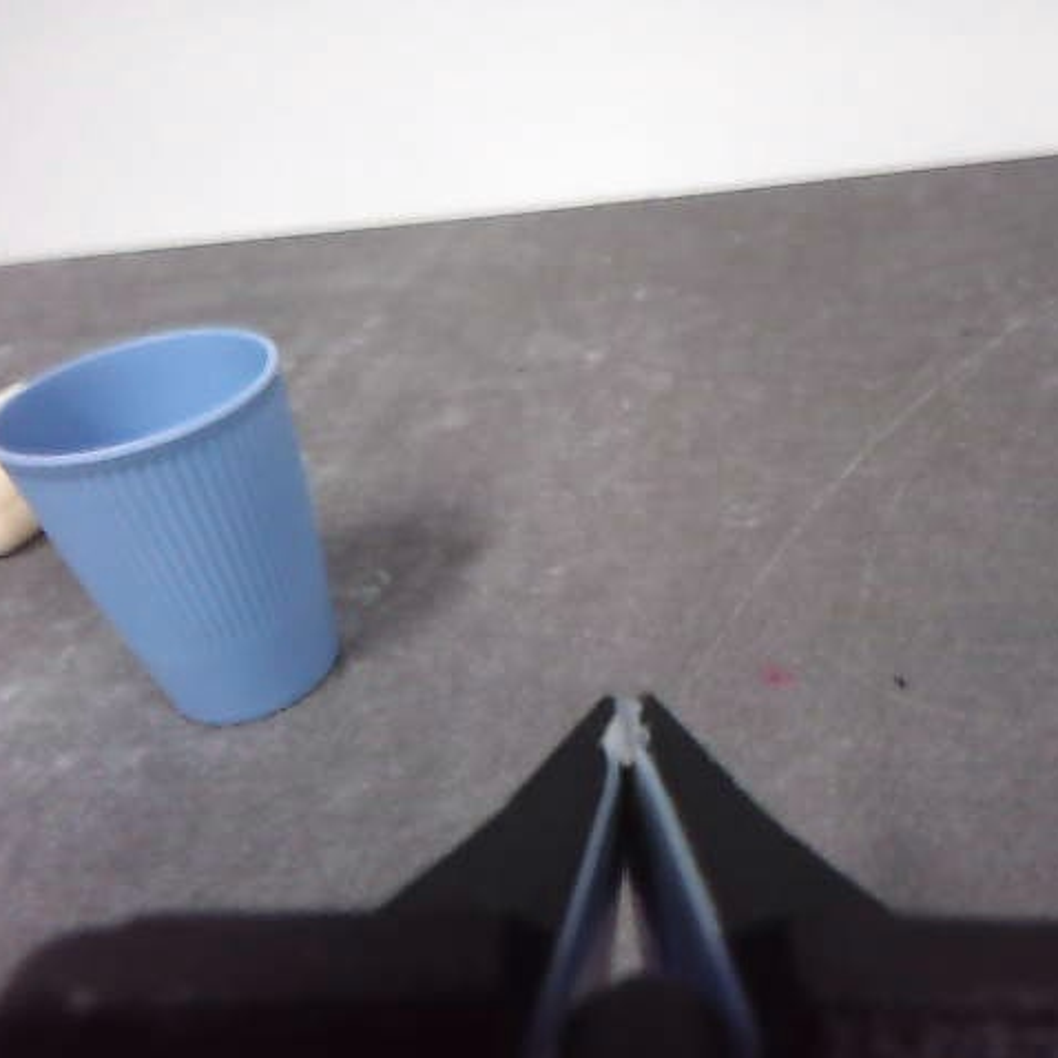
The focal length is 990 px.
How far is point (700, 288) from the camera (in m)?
0.577
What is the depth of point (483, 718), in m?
0.310
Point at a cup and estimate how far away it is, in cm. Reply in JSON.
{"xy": [178, 521], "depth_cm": 26.6}
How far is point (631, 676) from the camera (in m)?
0.316
